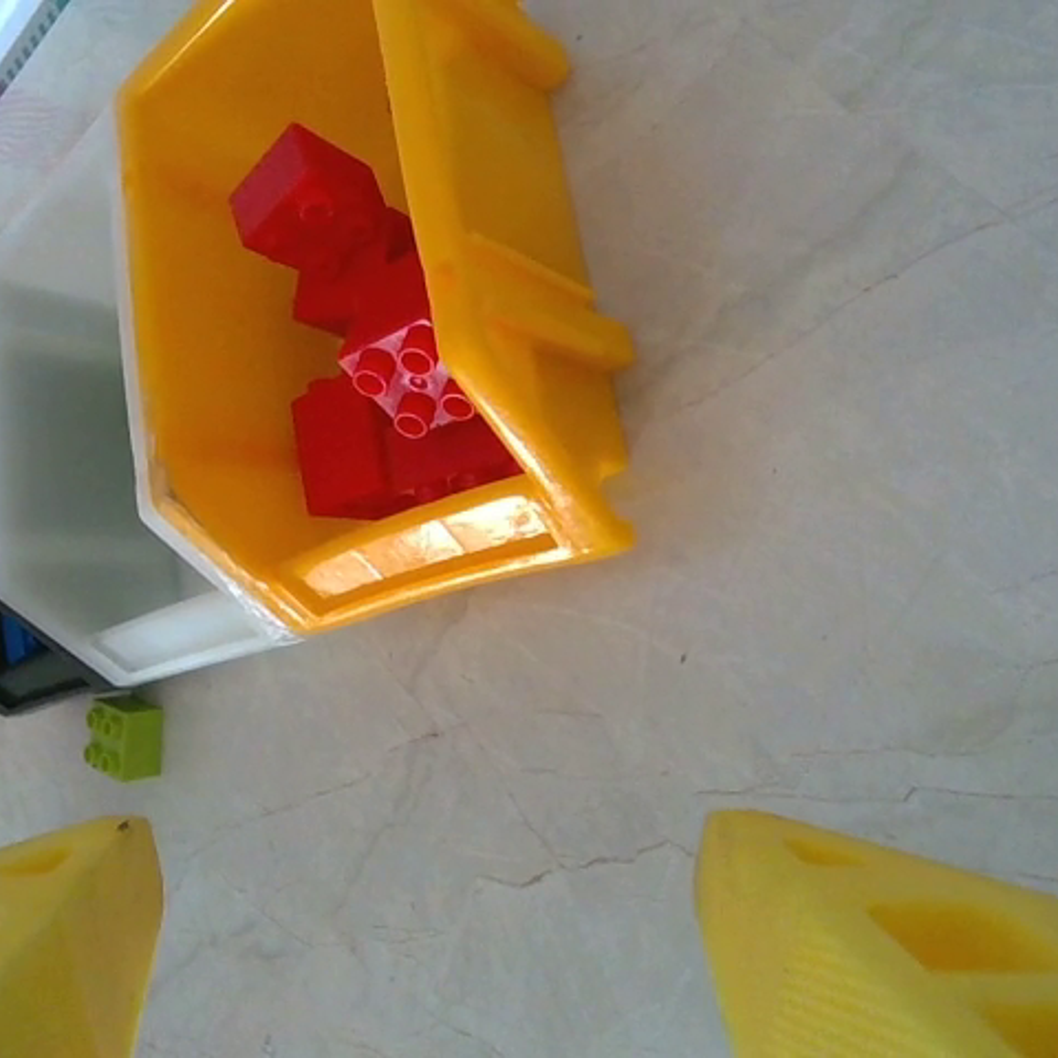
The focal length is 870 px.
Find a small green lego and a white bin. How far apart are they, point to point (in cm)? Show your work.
Small green lego: at (124, 726), depth ≈ 38.2 cm
White bin: at (80, 567), depth ≈ 34.8 cm
Offset across the image ≈ 7.2 cm
Depth offset = 38.2 - 34.8 = 3.4 cm
Total distance = √(offset across the image² + depth offset²) = √(7.2² + 3.4²) = 8.0 cm
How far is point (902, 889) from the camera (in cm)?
7.1
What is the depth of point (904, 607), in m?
0.19
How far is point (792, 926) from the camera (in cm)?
7.1
